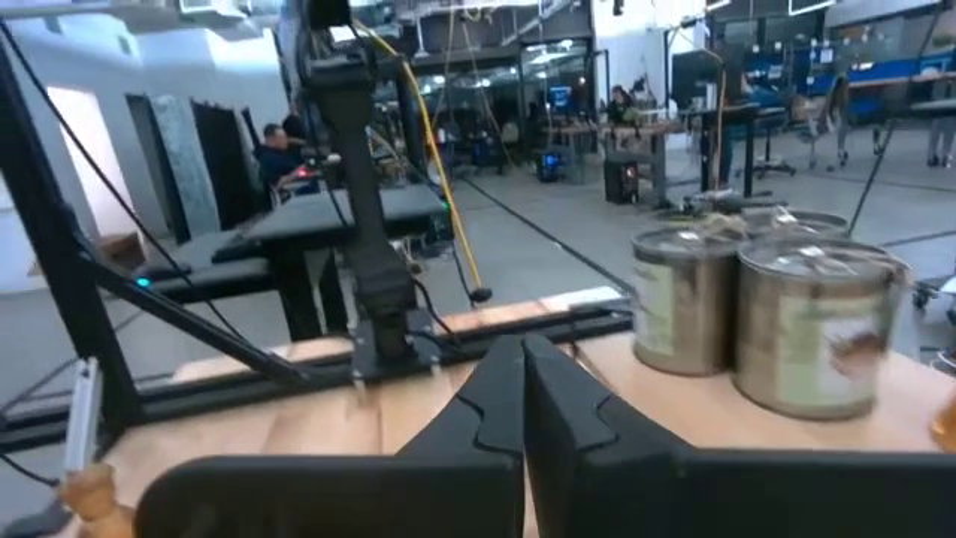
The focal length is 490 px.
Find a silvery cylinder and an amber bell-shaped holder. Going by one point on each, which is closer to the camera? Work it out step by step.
Silvery cylinder: pixel (822, 284), depth: about 25.7 cm
Amber bell-shaped holder: pixel (87, 487), depth: about 39.5 cm
Depths: 25.7 < 39.5
Answer: silvery cylinder
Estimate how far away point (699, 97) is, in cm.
433.4
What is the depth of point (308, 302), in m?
1.15
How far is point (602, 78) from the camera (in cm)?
589.1
